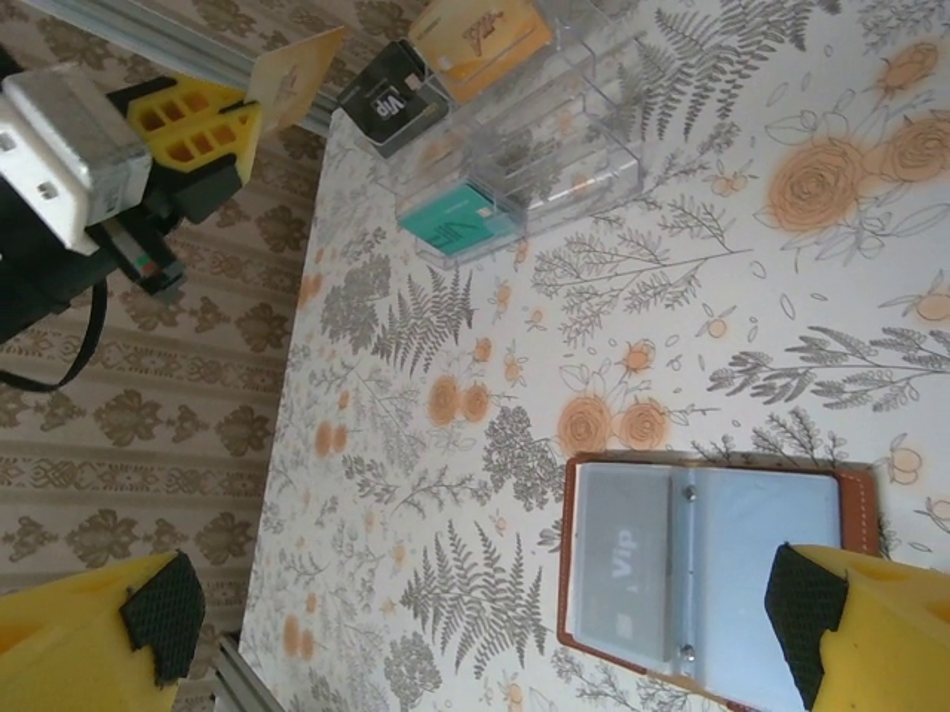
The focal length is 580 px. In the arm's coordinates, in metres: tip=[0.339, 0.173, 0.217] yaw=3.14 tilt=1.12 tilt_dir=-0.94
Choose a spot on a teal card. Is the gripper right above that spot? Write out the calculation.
Teal card: at (456, 221)
Where the gripper would land: (904, 569)
Gap right in the picture ≈ -0.215 m
Gap up in the picture ≈ 0.250 m
Picture right, in the arm's axes = (cos(yaw), sin(yaw)) = (cos(3.14), sin(3.14)) = (-1.000, 0.002)
Picture up, in the arm's axes = (-sin(yaw), cos(yaw)) = (-0.002, -1.000)
Move = gap right × picture right + gap up × picture up = -0.215 × (-1.000, 0.002) + 0.250 × (-0.002, -1.000) = (0.214, -0.250) m
Goal = tip + move = (0.339, 0.173) + (0.214, -0.250) = (0.553, -0.077) m
Distance to move = √(0.214² + (-0.250)²) = 0.329 m
Lined up (within 0.02 m)? 0.329 ≥ 0.02, so no
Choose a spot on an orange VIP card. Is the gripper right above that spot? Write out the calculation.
Orange VIP card: at (288, 74)
Where the gripper would land: (904, 569)
Gap right in the picture ≈ -0.150 m
Gap up in the picture ≈ 0.238 m
Picture right, in the arm's axes = (cos(yaw), sin(yaw)) = (cos(3.14), sin(3.14)) = (-1.000, 0.002)
Picture up, in the arm's axes = (-sin(yaw), cos(yaw)) = (-0.002, -1.000)
Move = gap right × picture right + gap up × picture up = -0.150 × (-1.000, 0.002) + 0.238 × (-0.002, -1.000) = (0.150, -0.238) m
Goal = tip + move = (0.339, 0.173) + (0.150, -0.238) = (0.489, -0.065) m
Distance to move = √(0.150² + (-0.238)²) = 0.281 m
Lined up (within 0.02 m)? 0.281 ≥ 0.02, so no
